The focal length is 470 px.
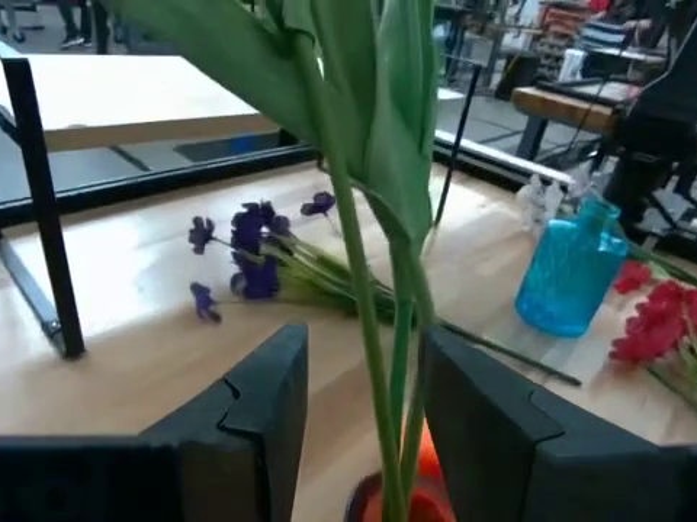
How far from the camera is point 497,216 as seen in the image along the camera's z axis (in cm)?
61.1

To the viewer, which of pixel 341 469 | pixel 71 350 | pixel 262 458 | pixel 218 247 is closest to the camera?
pixel 262 458

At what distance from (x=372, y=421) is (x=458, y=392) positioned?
0.731 feet

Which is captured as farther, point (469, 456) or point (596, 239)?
point (596, 239)

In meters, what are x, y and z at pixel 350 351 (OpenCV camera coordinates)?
(0.001, 0.066, 0.344)

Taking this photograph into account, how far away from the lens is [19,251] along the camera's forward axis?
0.379 m

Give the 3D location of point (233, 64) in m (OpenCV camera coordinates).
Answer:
(-0.027, -0.046, 0.109)

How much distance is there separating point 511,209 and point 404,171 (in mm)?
549

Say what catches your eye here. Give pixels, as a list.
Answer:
- green tulip stems [368, 276]

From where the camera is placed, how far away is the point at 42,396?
0.266m

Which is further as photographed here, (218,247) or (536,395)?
(218,247)

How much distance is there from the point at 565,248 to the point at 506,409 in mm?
356

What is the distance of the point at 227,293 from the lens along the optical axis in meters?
0.379

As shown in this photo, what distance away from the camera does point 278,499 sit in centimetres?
7.4

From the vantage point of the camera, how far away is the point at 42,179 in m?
0.227

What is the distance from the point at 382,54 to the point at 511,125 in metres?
4.823

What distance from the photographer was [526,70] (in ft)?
17.319

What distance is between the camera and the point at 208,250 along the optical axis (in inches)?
17.00
